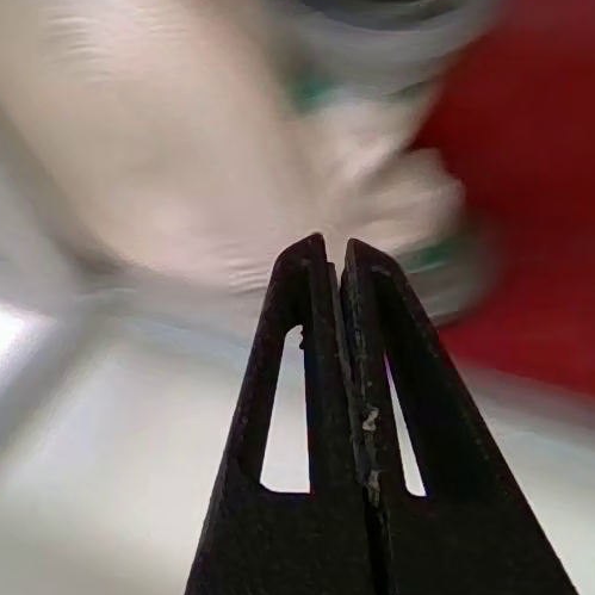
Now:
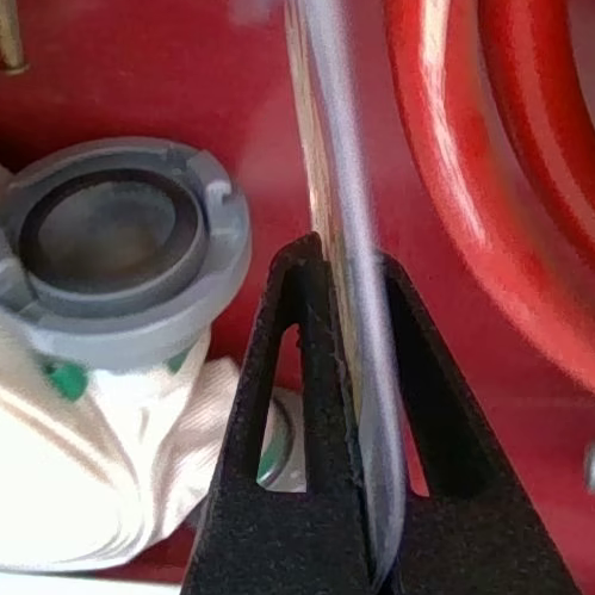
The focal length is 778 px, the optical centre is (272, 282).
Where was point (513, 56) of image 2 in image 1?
out of view
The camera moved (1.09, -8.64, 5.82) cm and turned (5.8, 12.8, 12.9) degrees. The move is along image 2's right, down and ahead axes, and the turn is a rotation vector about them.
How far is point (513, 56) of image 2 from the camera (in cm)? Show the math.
In image 1: out of view, so can't triangulate
Depth by eye ≈ 17.9 cm
